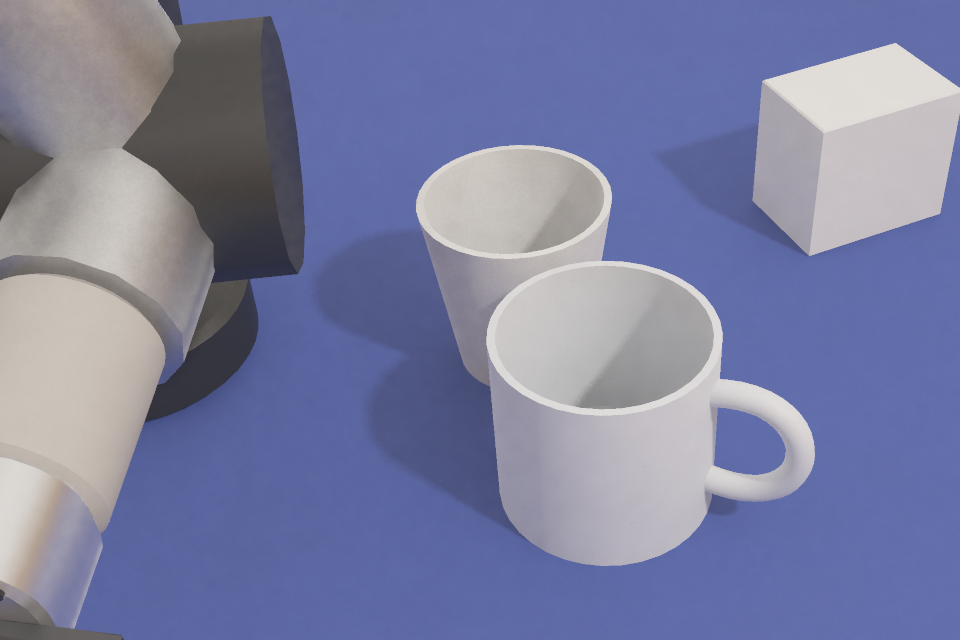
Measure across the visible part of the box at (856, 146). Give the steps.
Real size ≈ 8.3 cm
Edge pixels: (832, 61), (881, 232)
Apparent size = √((881 - 832)² + (232 - 61)²) = 178 px
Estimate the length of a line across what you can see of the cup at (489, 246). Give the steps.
Real size ≈ 8.2 cm
Edge pixels: (443, 298), (573, 154)
Apparent size = √((573 - 443)² + (298 - 154)²) = 194 px
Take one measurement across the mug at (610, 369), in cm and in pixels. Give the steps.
Real size ≈ 11.1 cm
Edge pixels: (562, 267), (688, 536)
Apparent size = √((688 - 562)² + (536 - 267)²) = 297 px
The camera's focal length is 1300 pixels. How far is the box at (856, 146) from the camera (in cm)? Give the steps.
Depth = focal length × real size / apparent size = 1300 × 8.3 / 178 = 60.6 cm
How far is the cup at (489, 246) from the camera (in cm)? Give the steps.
Depth = focal length × real size / apparent size = 1300 × 8.2 / 194 = 54.9 cm
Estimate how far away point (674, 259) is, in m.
0.614
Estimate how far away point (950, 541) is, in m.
0.476
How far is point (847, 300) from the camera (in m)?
0.583
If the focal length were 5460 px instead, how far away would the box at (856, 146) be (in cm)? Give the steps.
Depth = focal length × real size / apparent size = 5460 × 8.3 / 178 = 254.6 cm
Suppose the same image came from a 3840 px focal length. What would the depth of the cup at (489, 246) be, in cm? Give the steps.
Depth = focal length × real size / apparent size = 3840 × 8.2 / 194 = 162.3 cm
